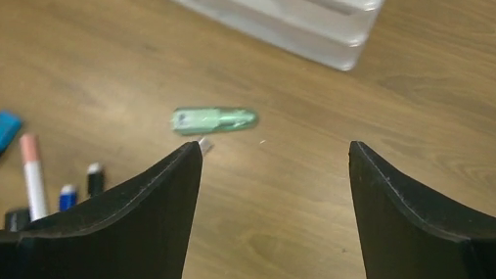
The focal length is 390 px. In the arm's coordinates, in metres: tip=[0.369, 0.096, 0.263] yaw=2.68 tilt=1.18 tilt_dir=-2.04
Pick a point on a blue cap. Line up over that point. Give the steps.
Blue cap: pixel (5, 126)
Going straight down, the gripper lands at: (284, 194)
Offset right in the picture ≈ -0.285 m
Offset up in the picture ≈ 0.068 m
Picture right, in the arm's axes = (cos(yaw), sin(yaw)) = (cos(2.68), sin(2.68)) = (-0.895, 0.445)
Picture up, in the arm's axes = (-sin(yaw), cos(yaw)) = (-0.445, -0.895)
Move = offset right × picture right + offset up × picture up = -0.285 × (-0.895, 0.445) + 0.068 × (-0.445, -0.895) = (0.225, -0.188) m
Target = tip + move = (0.369, 0.096) + (0.225, -0.188) = (0.594, -0.092) m
Length of the move = √(0.225² + (-0.188)²) = 0.293 m
Lined up already (within 0.02 m)? 0.293 ≥ 0.02, so no
